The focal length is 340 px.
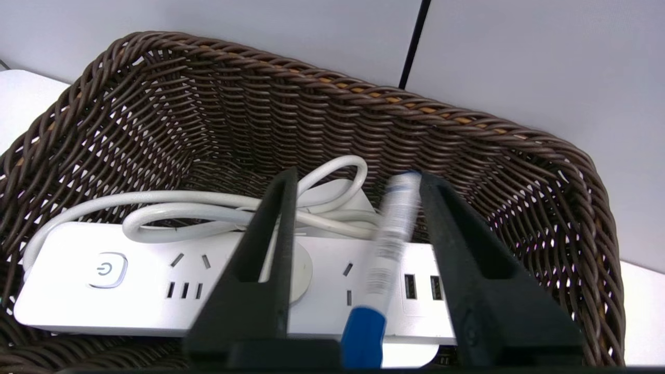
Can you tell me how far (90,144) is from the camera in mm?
197

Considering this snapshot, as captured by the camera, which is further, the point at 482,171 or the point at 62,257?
the point at 482,171

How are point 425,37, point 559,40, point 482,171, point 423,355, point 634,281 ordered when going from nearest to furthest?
point 559,40 < point 425,37 < point 423,355 < point 482,171 < point 634,281

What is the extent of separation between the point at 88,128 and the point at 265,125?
0.350 ft

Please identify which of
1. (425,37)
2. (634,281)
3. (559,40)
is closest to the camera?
(559,40)

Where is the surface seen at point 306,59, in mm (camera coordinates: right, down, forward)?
(-16, -79, 204)

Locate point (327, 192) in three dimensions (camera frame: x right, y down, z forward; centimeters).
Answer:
(-0.3, 0.3, 23.6)

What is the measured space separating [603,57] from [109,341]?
0.270 meters

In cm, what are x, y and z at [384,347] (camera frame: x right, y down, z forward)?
(2.9, 8.9, 18.7)

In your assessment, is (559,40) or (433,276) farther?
(433,276)

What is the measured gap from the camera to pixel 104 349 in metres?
0.163

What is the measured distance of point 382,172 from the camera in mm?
242

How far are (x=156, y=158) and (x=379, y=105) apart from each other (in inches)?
6.55

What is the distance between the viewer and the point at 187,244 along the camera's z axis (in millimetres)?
166

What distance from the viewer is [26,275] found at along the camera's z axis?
0.525 ft

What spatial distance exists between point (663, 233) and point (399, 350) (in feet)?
0.655

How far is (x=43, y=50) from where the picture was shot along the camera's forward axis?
0.991 feet

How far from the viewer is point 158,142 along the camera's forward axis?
0.243 meters

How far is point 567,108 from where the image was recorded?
6.73 inches

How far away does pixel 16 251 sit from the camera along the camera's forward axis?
171mm

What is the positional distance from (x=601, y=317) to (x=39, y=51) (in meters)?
0.456

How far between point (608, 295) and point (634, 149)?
0.085 m

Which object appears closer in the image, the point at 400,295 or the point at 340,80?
the point at 400,295
